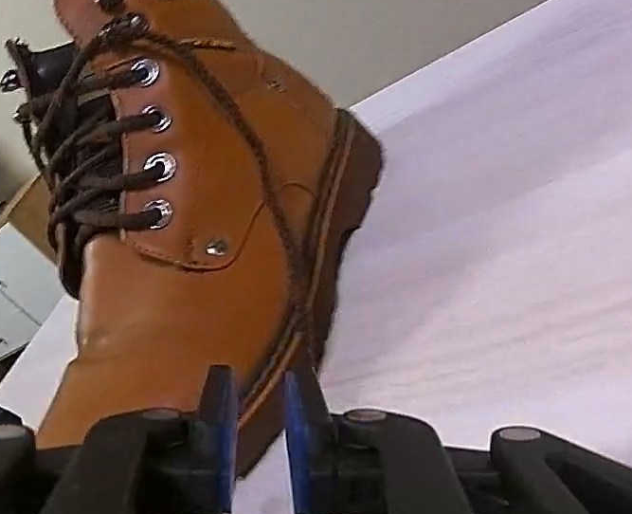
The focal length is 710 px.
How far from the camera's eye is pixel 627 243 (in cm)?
19.2

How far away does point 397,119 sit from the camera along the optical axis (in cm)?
38.8

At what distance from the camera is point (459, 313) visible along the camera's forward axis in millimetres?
227

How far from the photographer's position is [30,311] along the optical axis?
7.646 feet

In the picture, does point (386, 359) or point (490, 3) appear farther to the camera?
point (490, 3)

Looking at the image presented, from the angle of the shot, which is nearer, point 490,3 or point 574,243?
point 574,243

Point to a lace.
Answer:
[262,149]

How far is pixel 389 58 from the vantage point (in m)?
1.772

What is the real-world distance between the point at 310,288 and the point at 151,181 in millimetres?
74

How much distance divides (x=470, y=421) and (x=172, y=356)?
0.364 ft

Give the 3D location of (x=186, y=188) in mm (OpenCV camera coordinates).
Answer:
(-49, -26, 264)

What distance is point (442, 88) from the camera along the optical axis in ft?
1.233

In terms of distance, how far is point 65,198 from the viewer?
0.283 meters

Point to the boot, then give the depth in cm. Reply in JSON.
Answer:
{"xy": [195, 186], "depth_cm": 26.5}

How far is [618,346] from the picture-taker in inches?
6.58

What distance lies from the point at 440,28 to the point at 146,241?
1.584 m

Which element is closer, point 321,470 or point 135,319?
point 321,470

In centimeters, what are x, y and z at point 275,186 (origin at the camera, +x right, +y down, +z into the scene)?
(-1.6, -2.9, 28.3)

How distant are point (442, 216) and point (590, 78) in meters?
0.087
